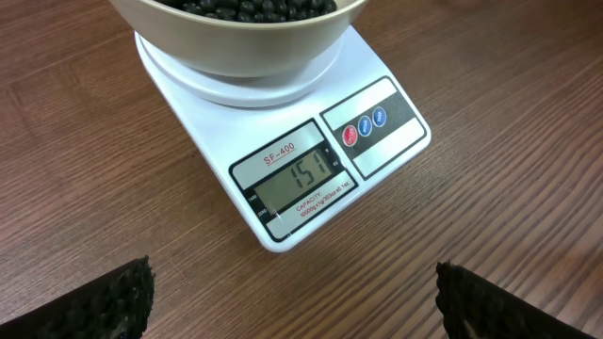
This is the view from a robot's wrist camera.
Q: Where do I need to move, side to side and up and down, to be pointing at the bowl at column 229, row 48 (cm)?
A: 3.2 to the left and 6.1 up
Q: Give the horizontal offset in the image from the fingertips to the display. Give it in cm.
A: 0.3 to the right
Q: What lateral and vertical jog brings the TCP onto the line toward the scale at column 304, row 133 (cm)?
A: 0.2 to the right and 0.4 up
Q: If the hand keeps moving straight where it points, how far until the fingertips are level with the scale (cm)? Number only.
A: 12.4
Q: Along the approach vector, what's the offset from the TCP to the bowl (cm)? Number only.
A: 7.6
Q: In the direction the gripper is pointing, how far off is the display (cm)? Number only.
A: 10.8
